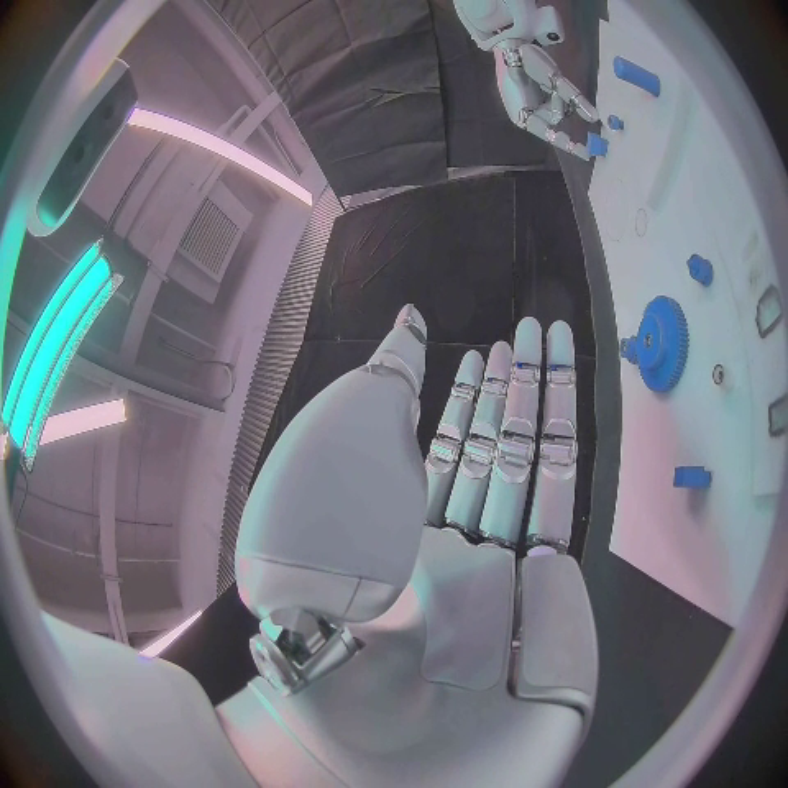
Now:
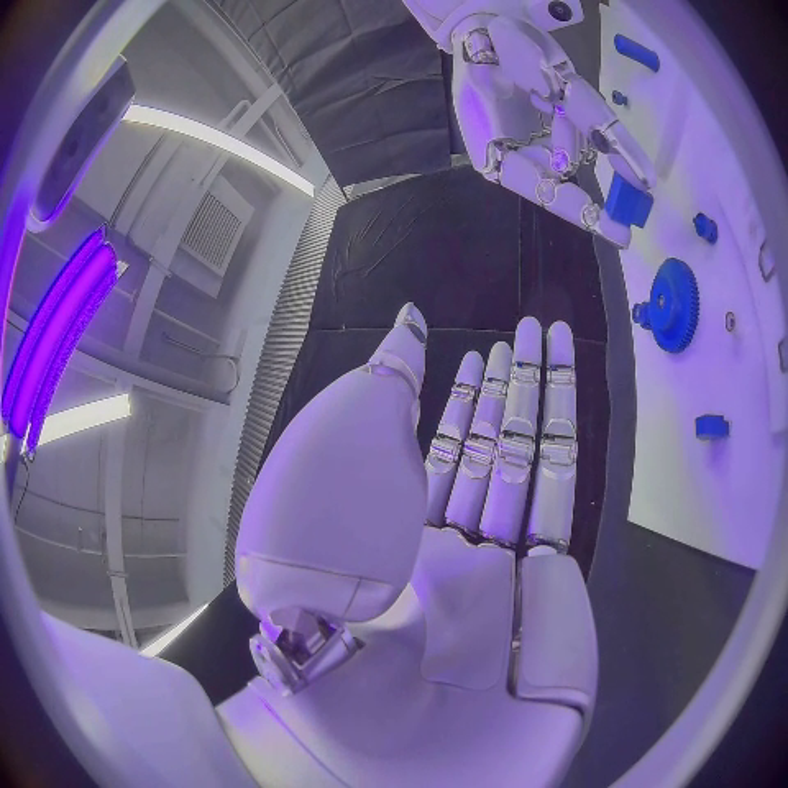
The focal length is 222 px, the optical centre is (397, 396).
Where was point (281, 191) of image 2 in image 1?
[279, 199]
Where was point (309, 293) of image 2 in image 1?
[305, 302]
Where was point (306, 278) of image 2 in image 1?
[302, 287]
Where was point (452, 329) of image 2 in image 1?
[448, 343]
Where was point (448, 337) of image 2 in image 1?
[445, 350]
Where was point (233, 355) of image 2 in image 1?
[229, 362]
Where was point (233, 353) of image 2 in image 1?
[229, 360]
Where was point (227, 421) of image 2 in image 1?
[222, 428]
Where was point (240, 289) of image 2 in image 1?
[237, 296]
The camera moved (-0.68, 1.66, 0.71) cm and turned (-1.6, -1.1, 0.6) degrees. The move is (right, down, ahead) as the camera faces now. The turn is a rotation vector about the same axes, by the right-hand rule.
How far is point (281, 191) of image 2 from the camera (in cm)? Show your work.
Match in image 1: (279, 199)
Lens distortion: too large to triangulate
Depth ~ 191.9 cm
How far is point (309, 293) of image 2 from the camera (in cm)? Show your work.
Match in image 1: (305, 302)
Lens distortion: too large to triangulate
Depth ~ 126.6 cm
